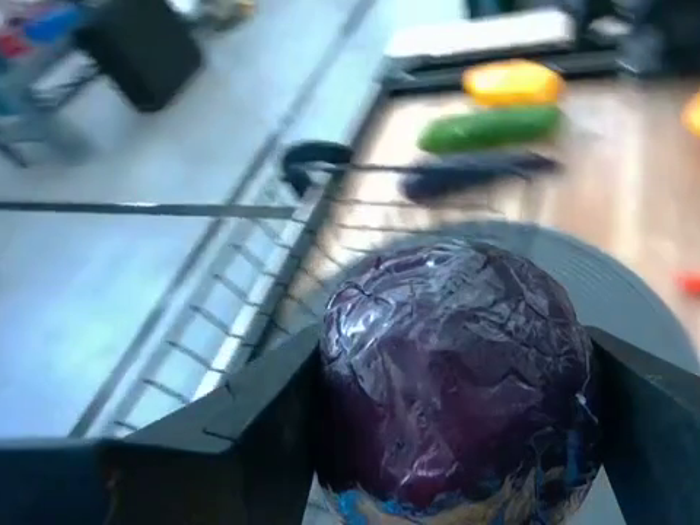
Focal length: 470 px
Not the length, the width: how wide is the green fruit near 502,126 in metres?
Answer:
approximately 0.041 metres
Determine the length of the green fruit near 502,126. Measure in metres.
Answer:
approximately 0.155 metres
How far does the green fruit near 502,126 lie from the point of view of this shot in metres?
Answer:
approximately 0.511 metres
